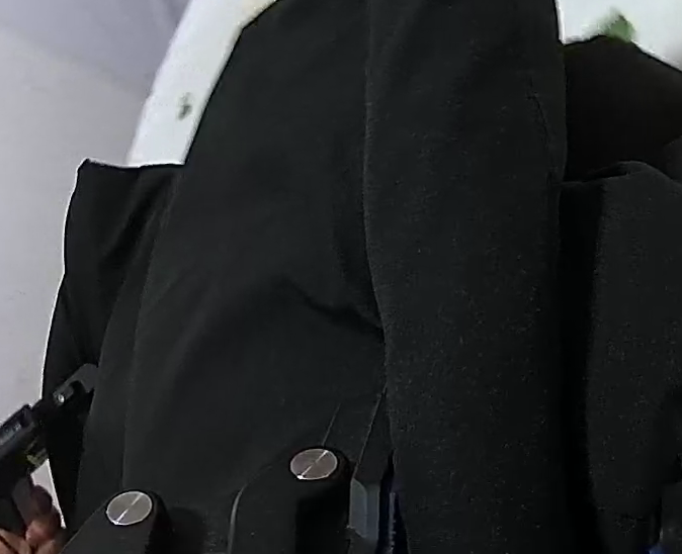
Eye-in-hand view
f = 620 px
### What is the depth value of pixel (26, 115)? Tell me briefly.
Estimated at 1.449 metres.

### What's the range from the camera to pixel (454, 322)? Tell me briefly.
Close to 0.088 metres.

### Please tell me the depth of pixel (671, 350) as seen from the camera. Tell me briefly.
About 0.086 metres.

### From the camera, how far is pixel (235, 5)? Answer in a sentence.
That's 0.852 metres.

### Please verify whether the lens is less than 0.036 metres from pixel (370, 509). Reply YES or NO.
NO

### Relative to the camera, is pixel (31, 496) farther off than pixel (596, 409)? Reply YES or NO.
YES

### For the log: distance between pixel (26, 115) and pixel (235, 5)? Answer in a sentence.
That's roughly 0.901 metres.

